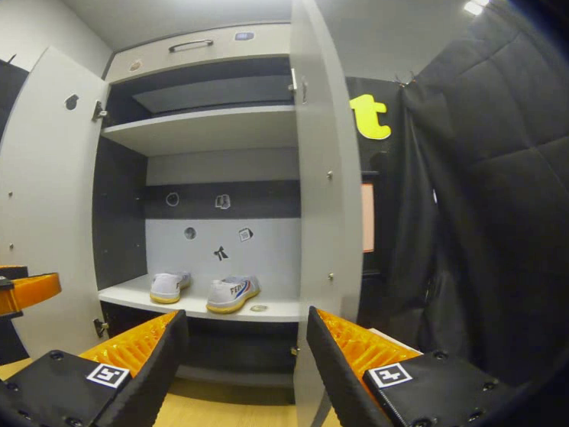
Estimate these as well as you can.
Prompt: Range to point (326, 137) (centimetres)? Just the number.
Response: 22.2

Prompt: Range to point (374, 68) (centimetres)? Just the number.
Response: 108.4

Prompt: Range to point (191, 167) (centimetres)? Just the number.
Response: 70.9

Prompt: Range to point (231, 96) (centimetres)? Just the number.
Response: 63.4

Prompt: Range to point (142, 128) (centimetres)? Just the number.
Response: 47.7

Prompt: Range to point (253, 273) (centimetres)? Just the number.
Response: 69.6

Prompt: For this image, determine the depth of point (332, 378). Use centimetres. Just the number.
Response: 8.7

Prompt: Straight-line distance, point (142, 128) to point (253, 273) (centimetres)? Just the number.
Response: 54.2

